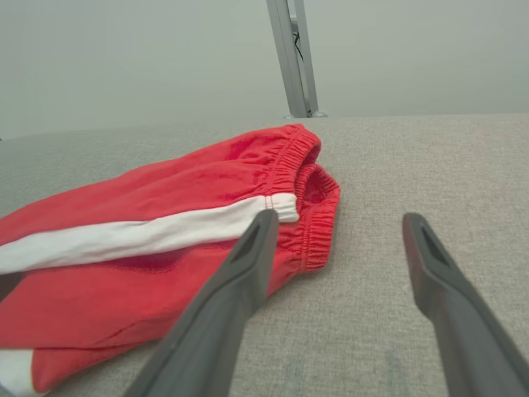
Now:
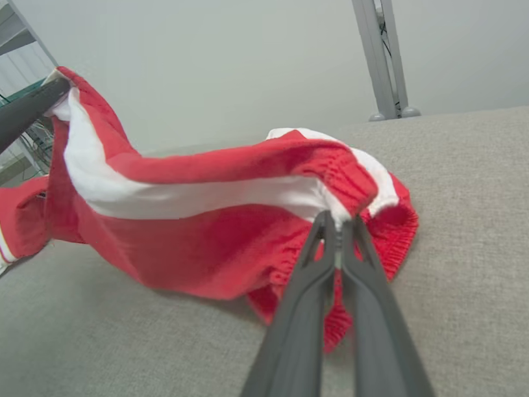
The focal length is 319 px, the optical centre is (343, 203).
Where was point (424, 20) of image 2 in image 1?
[334, 33]
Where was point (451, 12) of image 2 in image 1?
[358, 29]
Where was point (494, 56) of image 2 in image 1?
[394, 73]
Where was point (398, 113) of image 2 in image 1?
[308, 115]
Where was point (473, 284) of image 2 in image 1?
[351, 250]
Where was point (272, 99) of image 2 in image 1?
[179, 90]
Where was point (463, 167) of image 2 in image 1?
[354, 159]
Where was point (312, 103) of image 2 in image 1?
[223, 99]
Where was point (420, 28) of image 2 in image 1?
[330, 39]
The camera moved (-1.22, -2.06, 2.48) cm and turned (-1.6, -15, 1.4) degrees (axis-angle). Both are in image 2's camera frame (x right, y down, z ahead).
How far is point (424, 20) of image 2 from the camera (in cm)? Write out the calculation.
Same point in image 1: (334, 33)
Lens distortion: small
Without the rotation = (334, 33) rotated by (1.6, 15, -1.4) degrees = (415, 16)
Disparity in x = 415 - 424 = -9 px, too small to triangulate
Estimated depth ≈ 55.5 cm
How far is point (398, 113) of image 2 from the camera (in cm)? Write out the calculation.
Same point in image 1: (308, 115)
Lens distortion: small
Without the rotation = (308, 115) rotated by (1.6, 15, -1.4) degrees = (390, 105)
Disparity in x = 390 - 398 = -8 px, too small to triangulate
Estimated depth ≈ 69.6 cm
